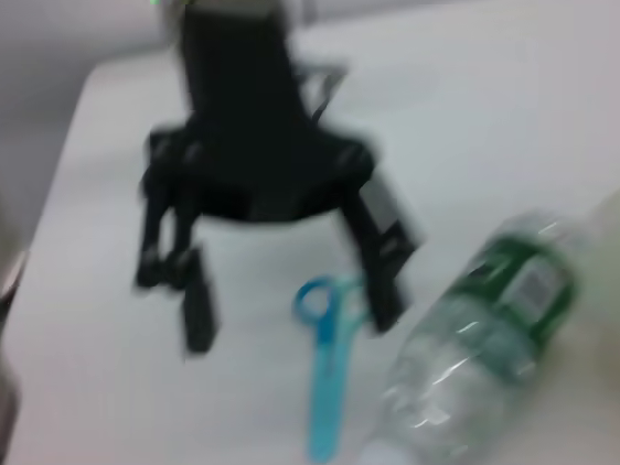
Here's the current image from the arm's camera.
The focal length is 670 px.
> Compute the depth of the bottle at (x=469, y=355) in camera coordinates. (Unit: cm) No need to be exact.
About 31 cm
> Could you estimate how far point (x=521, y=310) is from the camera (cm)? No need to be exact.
About 32 cm
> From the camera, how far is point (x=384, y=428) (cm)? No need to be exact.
About 30 cm
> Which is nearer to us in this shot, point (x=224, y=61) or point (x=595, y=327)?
Point (x=224, y=61)
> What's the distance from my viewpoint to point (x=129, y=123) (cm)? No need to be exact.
About 61 cm
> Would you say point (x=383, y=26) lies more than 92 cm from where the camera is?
No
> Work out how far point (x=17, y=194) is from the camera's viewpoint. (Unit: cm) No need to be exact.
About 82 cm
